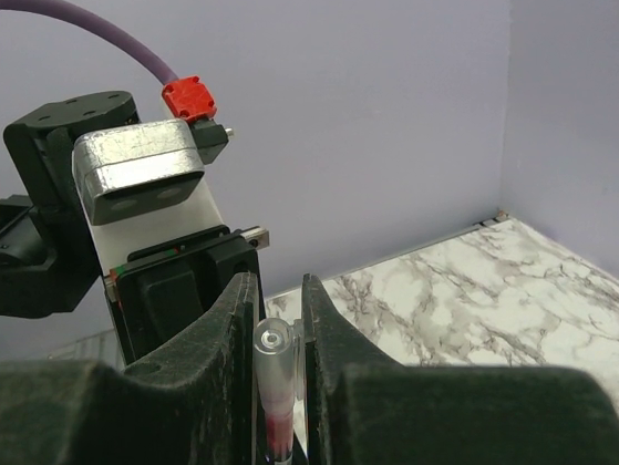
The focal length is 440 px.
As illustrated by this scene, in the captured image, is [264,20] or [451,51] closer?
[264,20]

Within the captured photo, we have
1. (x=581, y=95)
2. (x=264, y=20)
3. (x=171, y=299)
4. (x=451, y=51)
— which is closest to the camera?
(x=171, y=299)

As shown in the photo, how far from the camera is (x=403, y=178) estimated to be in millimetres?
795

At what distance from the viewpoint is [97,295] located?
0.713 meters

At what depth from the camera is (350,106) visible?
0.691 meters

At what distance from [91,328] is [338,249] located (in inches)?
18.06

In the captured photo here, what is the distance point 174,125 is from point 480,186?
2.664 feet

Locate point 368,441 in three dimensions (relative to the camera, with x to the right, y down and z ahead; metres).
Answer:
(0.004, 0.015, 0.030)

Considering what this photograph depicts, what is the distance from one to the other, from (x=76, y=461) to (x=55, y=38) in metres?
0.614

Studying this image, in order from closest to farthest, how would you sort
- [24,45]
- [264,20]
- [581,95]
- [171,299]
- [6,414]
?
[6,414] < [171,299] < [24,45] < [264,20] < [581,95]

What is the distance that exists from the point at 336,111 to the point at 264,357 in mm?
613

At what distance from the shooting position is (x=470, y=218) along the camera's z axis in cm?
90.2

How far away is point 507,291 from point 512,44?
0.408 meters

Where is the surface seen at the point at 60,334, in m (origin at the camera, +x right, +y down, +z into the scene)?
(-0.424, 0.174, 0.721)

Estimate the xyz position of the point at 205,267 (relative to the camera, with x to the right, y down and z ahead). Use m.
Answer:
(-0.045, 0.015, 0.189)

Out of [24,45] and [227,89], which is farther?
[227,89]

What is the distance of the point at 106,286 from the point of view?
0.173m

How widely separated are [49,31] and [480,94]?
2.184 ft

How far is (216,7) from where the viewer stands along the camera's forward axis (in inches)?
21.99

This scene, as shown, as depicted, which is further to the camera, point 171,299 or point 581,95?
point 581,95

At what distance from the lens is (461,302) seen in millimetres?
637

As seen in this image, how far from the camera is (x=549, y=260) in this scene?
0.677 meters

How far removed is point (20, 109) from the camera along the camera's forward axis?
0.533 metres
